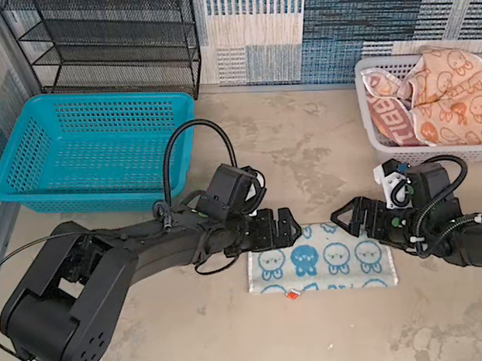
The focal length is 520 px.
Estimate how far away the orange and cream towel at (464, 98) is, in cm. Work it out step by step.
Actual span: about 21.1 cm
Endpoints: (464, 51), (464, 145)
Span in pixels = 145 - 51 = 94 px
Depth = focal length * actual span / span in pixels = 520 * 21.1 / 94 = 116.7 cm
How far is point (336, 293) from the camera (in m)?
0.90
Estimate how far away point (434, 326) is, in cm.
87.7
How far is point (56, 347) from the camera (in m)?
0.47
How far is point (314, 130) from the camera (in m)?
1.15
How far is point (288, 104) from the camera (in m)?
1.20
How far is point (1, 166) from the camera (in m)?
0.96
